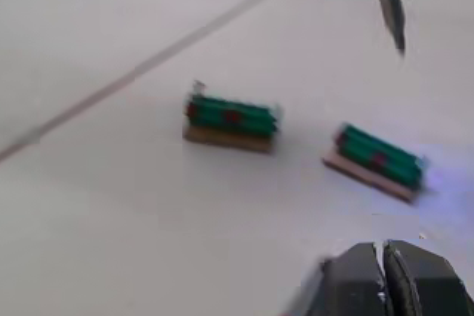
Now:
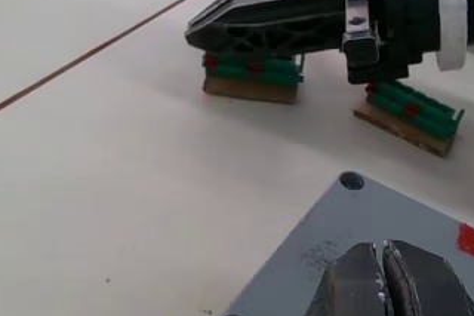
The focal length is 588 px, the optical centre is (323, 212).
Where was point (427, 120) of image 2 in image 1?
[393, 168]
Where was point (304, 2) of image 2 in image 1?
moved
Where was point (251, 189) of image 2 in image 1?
[232, 234]
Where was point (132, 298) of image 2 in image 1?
out of view
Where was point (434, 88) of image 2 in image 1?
[398, 136]
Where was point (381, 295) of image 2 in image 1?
on the gripper
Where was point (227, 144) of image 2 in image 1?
[209, 194]
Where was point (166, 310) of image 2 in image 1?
out of view
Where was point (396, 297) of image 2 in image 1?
on the gripper
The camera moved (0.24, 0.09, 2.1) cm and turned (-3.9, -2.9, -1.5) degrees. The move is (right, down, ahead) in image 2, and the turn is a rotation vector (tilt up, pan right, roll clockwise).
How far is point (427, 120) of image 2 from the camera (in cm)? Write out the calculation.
Match in image 1: (393, 168)
Lens distortion: small
With the camera's turn undone = (393, 168) rotated by (3.9, 2.9, 1.5) degrees = (426, 129)
Disparity in y = 129 - 120 = 9 px, too small to triangulate
Estimated depth ~ 27.8 cm
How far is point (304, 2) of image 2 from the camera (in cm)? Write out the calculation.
Match in image 1: it moved, so can't triangulate
Estimated depth ~ 25.0 cm
